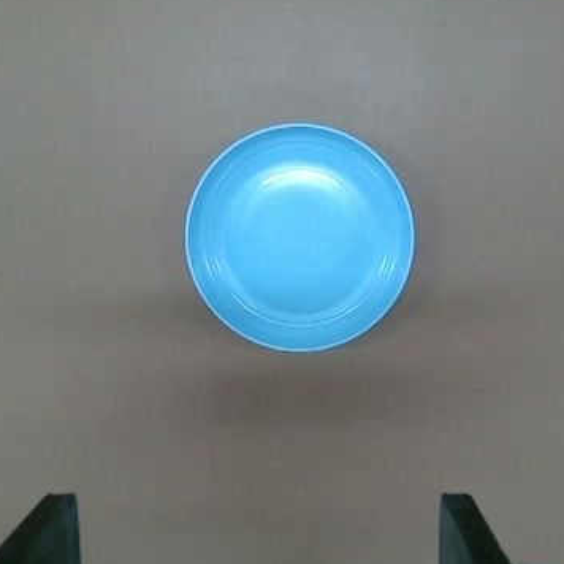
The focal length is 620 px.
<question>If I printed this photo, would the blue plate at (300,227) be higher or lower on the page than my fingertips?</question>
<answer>higher</answer>
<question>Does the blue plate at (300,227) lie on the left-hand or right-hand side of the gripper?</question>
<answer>right</answer>
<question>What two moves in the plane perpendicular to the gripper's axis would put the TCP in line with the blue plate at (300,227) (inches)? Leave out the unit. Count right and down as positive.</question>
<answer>[0.4, -2.8]</answer>
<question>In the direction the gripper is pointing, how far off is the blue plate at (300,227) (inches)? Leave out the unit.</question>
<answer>15.3</answer>
